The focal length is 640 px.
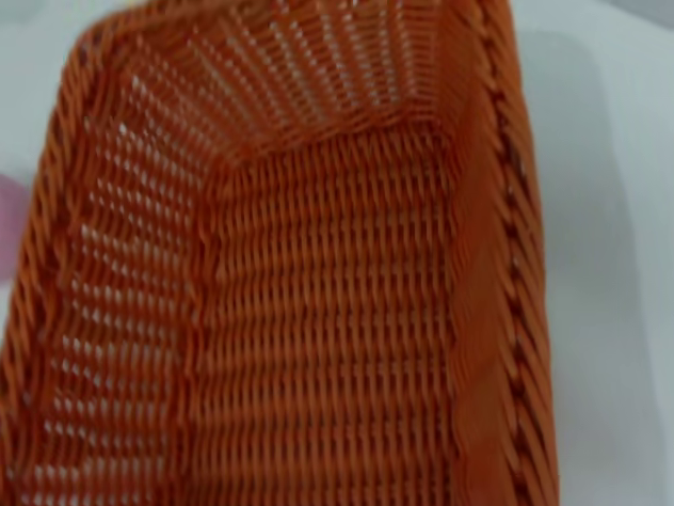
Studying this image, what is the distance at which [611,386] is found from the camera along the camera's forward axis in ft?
0.820

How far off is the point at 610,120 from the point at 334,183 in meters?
0.130

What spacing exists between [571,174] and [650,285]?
2.23 inches

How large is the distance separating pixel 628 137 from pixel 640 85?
0.025 meters

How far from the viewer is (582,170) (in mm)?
279

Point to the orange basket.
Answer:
(316, 318)

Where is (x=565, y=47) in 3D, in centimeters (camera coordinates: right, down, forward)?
(10.5, -9.4, 29.9)

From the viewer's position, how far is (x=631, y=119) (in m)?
0.279

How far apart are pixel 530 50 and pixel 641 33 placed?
0.048 meters

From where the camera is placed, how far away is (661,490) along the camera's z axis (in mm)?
234

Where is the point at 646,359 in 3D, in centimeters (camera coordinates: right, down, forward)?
(11.9, 4.1, 24.9)

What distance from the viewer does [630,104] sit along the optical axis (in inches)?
11.07

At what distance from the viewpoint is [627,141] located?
0.276 meters

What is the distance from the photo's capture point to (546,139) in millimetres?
287

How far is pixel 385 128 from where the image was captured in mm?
327
